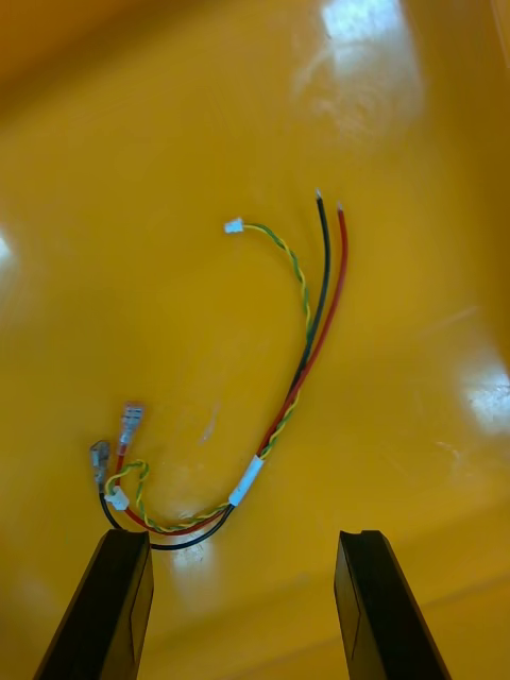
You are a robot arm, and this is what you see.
Q1. Compare the spot at pixel x=187, y=428 with the spot at pixel x=269, y=579: which one is closer to the camera?
A1. the spot at pixel x=187, y=428

